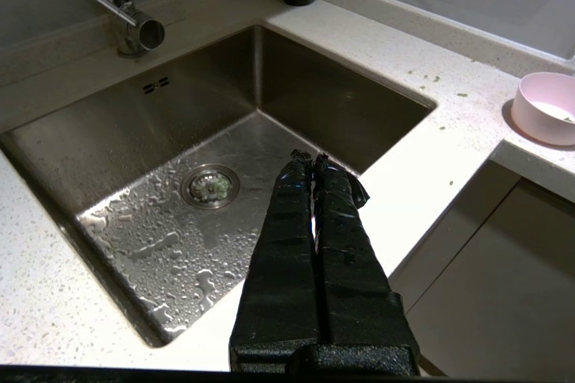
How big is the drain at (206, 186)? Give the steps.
Real size ≈ 11.3 cm
Opposite edges: (181, 186), (239, 186)
Size in the image = 239 - 181 = 58 px
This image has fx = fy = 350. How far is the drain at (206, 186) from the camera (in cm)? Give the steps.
Distance from the camera = focal length * real size / size in the image = 350 * 11.3 / 58 = 68.2 cm
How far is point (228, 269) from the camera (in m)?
0.572
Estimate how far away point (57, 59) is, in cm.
54.5
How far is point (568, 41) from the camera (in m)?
0.513
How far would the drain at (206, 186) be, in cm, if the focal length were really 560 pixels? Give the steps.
Distance from the camera = focal length * real size / size in the image = 560 * 11.3 / 58 = 109.1 cm
